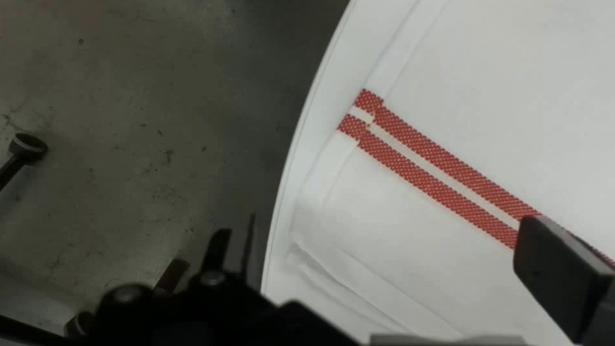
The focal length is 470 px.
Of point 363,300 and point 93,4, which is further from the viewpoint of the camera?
point 93,4

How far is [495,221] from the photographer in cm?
24.8

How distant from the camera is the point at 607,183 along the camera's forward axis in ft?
0.82

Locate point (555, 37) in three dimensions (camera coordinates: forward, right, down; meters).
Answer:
(0.234, 0.120, -0.066)

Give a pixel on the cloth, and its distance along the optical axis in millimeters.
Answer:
(559, 75), 238 millimeters

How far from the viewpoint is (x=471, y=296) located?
265 millimetres

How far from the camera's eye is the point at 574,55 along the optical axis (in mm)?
236

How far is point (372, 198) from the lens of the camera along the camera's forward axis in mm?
250

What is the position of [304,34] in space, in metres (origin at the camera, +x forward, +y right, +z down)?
(0.937, -0.006, -0.274)

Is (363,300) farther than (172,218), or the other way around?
(172,218)

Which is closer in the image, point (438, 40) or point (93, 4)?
point (438, 40)

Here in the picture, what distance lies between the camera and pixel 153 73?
950 millimetres

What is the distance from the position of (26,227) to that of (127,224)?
22.2 cm

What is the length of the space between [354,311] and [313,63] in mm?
741

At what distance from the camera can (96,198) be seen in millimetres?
989

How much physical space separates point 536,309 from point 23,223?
1.04 metres

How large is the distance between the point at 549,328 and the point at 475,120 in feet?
0.42

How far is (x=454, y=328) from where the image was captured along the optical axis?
0.27 meters
